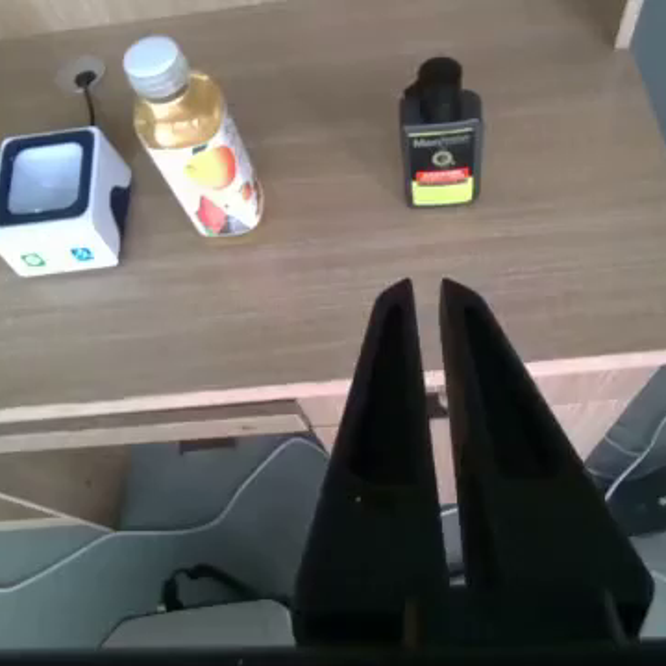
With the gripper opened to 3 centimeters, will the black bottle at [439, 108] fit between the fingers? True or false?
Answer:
False
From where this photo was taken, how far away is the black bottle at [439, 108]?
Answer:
About 41.1 centimeters.
